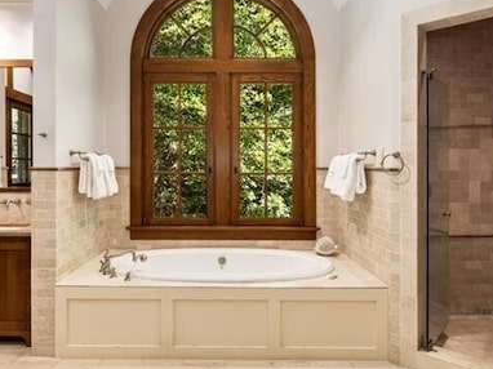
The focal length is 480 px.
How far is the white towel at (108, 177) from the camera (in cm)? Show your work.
Endpoints: (105, 153), (113, 195)
True span ≈ 34.5 cm
Span in the image = √((113 - 105)² + (195 - 153)²) = 43 px
Depth = focal length · true span / span in the image = 480 · 34.5 / 43 = 385.1 cm
